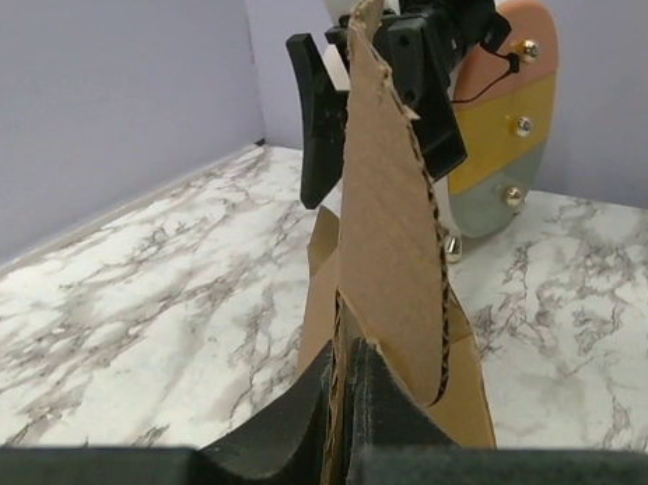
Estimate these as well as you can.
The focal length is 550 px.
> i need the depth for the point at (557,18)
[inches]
27.3
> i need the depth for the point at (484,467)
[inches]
1.2
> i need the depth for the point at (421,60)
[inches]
13.3
